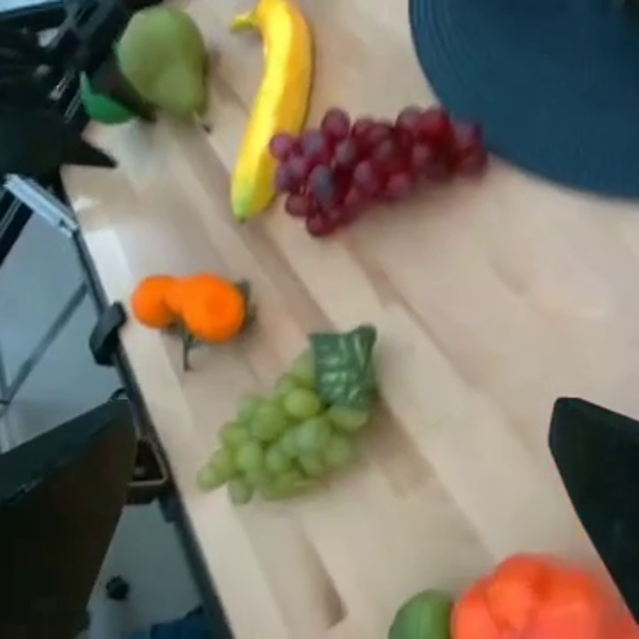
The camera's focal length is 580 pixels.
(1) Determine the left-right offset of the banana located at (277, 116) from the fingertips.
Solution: 0.7 in to the left
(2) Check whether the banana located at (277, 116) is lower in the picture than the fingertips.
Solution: No
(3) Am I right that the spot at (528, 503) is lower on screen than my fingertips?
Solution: Yes
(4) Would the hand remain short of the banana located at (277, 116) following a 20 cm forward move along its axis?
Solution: Yes
